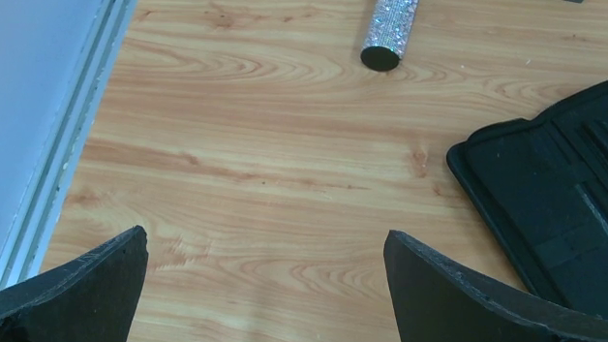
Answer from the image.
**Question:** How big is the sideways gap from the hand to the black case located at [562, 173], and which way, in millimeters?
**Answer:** right 252 mm

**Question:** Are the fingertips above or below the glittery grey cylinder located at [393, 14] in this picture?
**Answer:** below

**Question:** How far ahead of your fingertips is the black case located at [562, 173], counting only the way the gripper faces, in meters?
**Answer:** about 0.155 m

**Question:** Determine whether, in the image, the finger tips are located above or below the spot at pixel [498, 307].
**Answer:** above

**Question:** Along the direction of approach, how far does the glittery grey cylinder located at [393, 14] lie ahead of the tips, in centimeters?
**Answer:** about 30.2 cm

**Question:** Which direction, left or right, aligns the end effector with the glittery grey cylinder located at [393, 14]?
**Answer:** right

